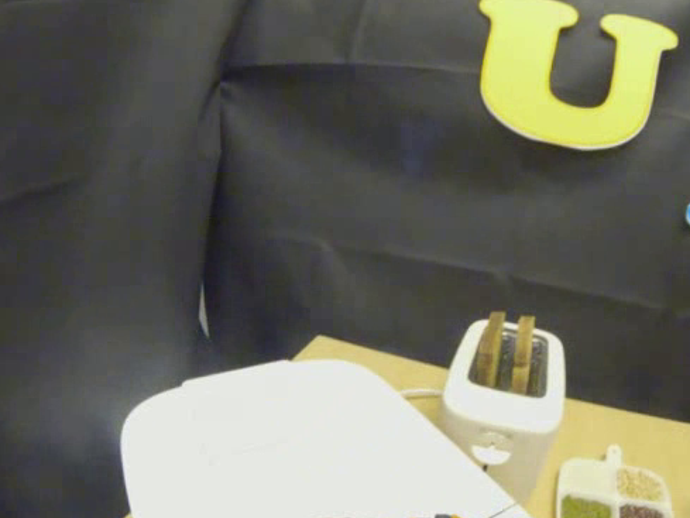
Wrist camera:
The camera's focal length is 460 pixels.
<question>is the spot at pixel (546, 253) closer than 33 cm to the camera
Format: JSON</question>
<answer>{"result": false}</answer>
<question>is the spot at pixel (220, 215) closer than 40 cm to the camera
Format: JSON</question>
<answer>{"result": false}</answer>
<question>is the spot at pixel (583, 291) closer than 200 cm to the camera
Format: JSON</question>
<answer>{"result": true}</answer>
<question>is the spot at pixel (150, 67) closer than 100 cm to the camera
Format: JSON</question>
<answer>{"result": true}</answer>
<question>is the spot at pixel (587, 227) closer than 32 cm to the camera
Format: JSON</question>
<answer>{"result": false}</answer>
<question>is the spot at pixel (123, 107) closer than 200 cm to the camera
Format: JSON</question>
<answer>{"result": true}</answer>
